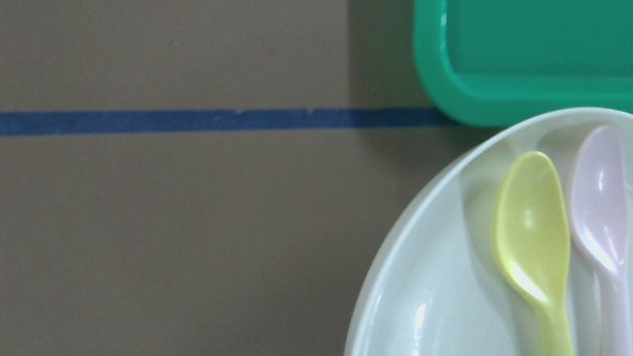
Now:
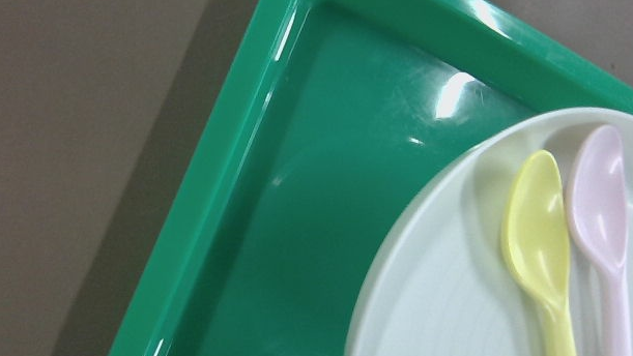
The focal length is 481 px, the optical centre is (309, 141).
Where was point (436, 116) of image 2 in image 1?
out of view
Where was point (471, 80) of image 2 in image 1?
out of view
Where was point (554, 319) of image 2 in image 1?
moved
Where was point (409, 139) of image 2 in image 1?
out of view
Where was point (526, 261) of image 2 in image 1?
moved
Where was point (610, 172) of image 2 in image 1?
moved
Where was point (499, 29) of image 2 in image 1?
out of view
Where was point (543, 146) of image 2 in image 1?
moved
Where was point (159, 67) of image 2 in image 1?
out of view
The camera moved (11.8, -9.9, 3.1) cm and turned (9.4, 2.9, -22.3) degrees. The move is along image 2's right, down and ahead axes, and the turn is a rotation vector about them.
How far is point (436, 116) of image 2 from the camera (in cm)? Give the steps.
In image 1: out of view, so can't triangulate
Depth ≈ 25.0 cm
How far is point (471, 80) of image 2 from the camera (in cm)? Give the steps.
In image 1: out of view, so can't triangulate
Depth ≈ 25.7 cm
